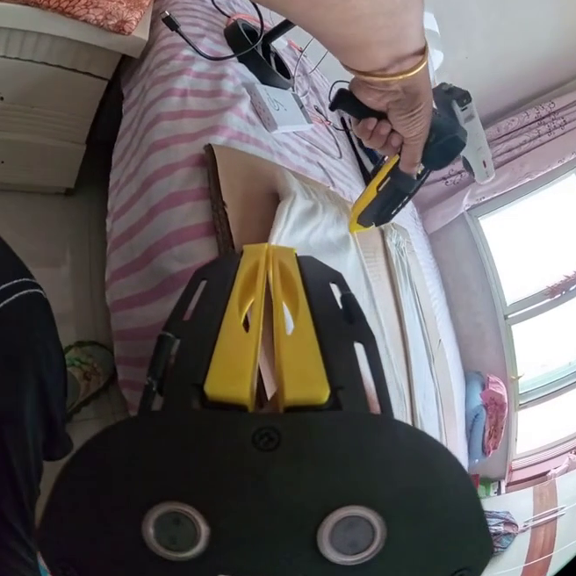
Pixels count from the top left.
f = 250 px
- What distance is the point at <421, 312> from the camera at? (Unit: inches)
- about 41.5 in
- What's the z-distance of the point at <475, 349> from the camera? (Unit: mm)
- about 2467 mm
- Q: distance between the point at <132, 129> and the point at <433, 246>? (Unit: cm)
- about 302.5 cm
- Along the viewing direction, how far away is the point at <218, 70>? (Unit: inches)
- about 13.1 in
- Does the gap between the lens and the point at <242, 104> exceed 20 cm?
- yes
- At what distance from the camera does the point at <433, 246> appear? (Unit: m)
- about 2.608 m
